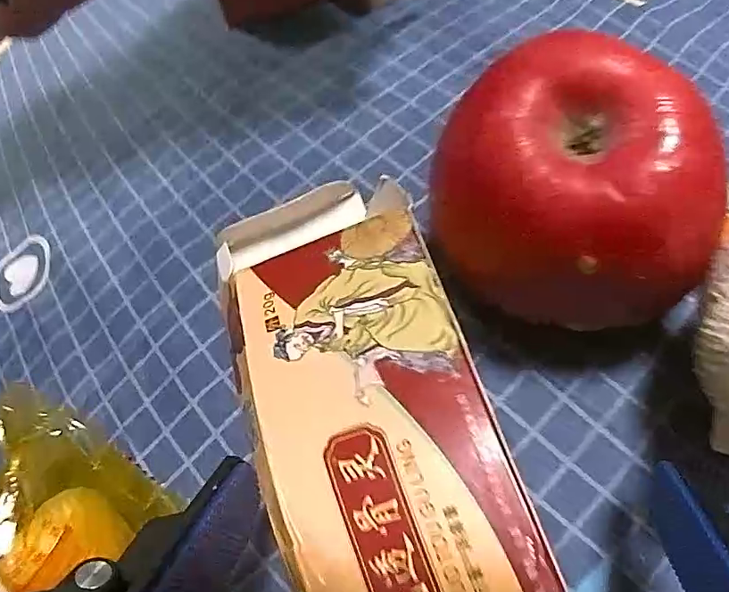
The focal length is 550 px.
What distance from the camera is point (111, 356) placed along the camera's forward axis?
0.642ft

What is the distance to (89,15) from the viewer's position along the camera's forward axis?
348mm

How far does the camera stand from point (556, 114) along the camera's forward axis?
0.401ft

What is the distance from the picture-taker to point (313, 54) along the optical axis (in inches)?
9.92

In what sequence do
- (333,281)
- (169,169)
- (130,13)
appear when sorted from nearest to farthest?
(333,281) → (169,169) → (130,13)

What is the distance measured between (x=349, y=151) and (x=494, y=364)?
10.6cm

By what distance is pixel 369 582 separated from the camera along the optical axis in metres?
0.12

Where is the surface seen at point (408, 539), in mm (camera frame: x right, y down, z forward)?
(9, 58, 122)

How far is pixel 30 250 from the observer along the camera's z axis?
234mm

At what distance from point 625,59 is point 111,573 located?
16.1 centimetres

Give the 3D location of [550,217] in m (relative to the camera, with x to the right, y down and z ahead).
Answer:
(0.041, -0.018, 0.118)

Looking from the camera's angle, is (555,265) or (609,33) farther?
(609,33)

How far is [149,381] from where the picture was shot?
187mm

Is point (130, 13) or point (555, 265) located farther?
point (130, 13)

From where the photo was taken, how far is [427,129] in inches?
8.41

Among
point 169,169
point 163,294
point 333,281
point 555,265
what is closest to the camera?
point 555,265

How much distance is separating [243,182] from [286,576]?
150 millimetres

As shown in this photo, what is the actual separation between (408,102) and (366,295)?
0.11 meters

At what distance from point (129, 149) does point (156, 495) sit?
168 mm

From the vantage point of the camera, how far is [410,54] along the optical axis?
239 mm

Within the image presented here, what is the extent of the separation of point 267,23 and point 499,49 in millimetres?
131

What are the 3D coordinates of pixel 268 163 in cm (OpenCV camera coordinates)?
(-4.1, -5.5, 22.2)

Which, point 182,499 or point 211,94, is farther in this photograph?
point 211,94
